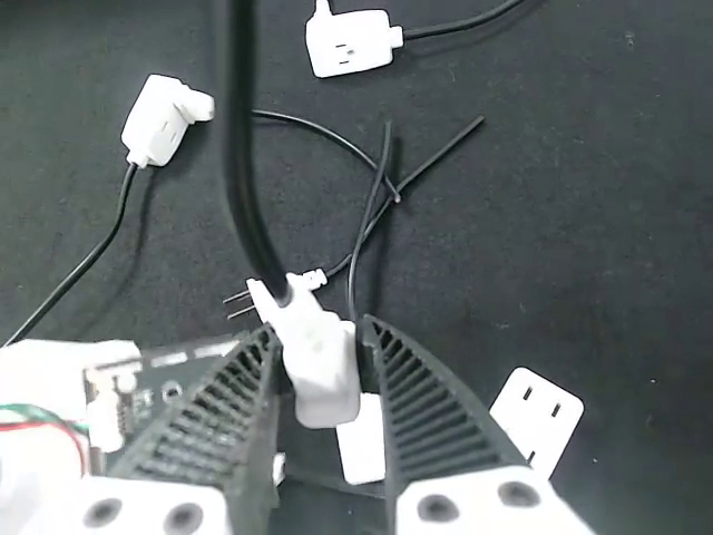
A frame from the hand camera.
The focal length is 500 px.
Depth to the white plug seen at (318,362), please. 0.113 m.
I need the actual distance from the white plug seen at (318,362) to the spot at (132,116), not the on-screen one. 0.248 m.
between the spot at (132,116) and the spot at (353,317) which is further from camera The spot at (132,116).
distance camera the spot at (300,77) 0.318 m.
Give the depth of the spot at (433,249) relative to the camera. 0.254 m.
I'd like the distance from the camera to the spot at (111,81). 0.353 m.
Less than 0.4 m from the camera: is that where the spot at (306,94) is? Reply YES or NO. YES.
